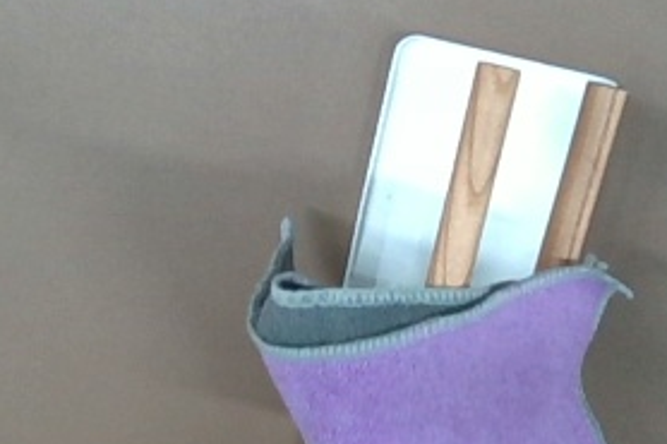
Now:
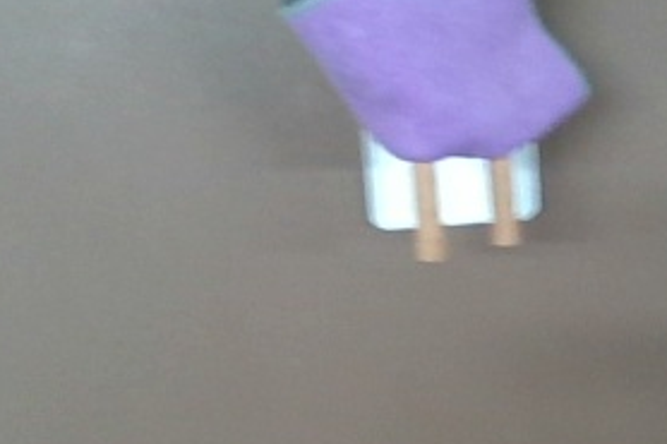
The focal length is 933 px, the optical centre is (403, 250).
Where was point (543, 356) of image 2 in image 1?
out of view
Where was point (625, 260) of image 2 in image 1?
out of view
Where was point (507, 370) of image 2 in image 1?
out of view
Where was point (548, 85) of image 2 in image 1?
out of view
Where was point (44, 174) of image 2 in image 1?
out of view
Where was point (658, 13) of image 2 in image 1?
out of view
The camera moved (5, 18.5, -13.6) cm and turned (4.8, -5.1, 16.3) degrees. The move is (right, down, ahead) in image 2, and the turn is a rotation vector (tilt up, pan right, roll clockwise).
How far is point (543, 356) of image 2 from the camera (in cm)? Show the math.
Match in image 1: out of view, so can't triangulate
Depth by eye ≈ 62.0 cm
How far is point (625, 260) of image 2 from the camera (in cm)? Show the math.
Match in image 1: out of view, so can't triangulate
Depth by eye ≈ 60.7 cm
